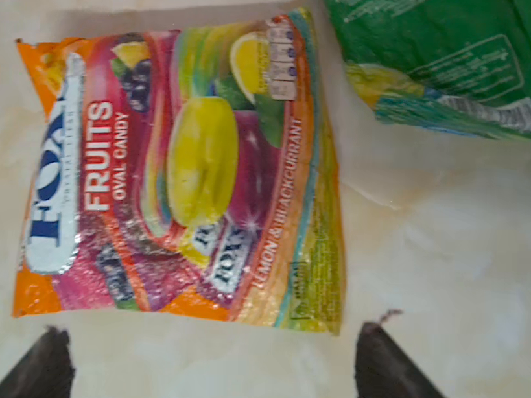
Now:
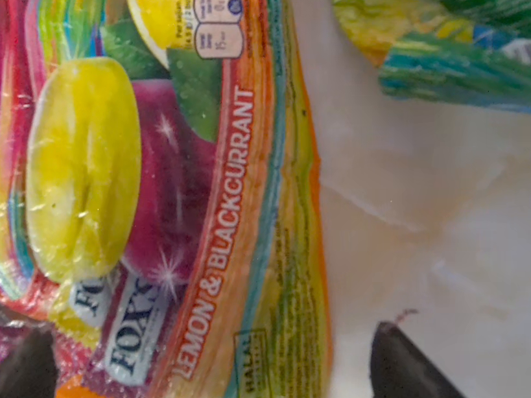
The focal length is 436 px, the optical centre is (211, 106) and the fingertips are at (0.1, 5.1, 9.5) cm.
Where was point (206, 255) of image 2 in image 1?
[273, 213]
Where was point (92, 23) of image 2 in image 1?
[209, 77]
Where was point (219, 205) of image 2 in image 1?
[281, 185]
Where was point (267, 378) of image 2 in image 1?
[308, 291]
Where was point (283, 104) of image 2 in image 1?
[318, 129]
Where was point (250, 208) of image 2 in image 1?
[299, 188]
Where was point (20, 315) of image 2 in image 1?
[160, 247]
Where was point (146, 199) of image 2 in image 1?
[240, 180]
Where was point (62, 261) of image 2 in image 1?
[188, 214]
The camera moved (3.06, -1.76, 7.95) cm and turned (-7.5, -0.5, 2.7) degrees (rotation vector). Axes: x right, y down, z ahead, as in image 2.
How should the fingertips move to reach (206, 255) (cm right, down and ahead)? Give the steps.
In image 1: (273, 213)
Lens distortion: small
With the camera's turn undone = (273, 213) rotated by (7.5, 0.5, -2.7) degrees = (279, 151)
Parallax in y = 151 - 255 = -104 px
Pixels from centre = 151 - 106 = 45 px
Depth = (focal length * move down - pixels from centre * move ahead) / parallax = (436 * (-1.76) - 45 * 7.95) / (-104) = (-767.36 - 357.75) / (-104) = -1125.11 / (-104) = 10.8 cm
Right of the camera ≈ -0.1 cm
Down from the camera ≈ 3.4 cm
Offset = (right, down, depth) - fingertips = (-0.1, 3.4, 10.8) - (0.1, 5.1, 9.5) = (-0.2, -1.7, 1.3) cm
Between the fingers? no
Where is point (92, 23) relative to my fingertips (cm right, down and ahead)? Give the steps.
In image 1: (209, 77)
Lens distortion: small
With the camera's turn undone = (209, 77) rotated by (7.5, 0.5, -2.7) degrees = (210, 19)
Parallax in x = 210 - 92 = 118 px
Pixels from centre = 210 - 211 = -1 px
Depth = (focal length * move right - pixels from centre * move ahead) / parallax = (436 * 3.06 - (-1) * 7.95) / 118 = (1334.16 - (-7.95)) / 118 = 1342.11 / 118 = 11.4 cm
Right of the camera ≈ -3.1 cm
Down from the camera ≈ -2.0 cm
Offset = (right, down, depth) - fingertips = (-3.1, -2.0, 11.4) - (0.1, 5.1, 9.5) = (-3.2, -7.1, 1.9) cm
Between the fingers? no
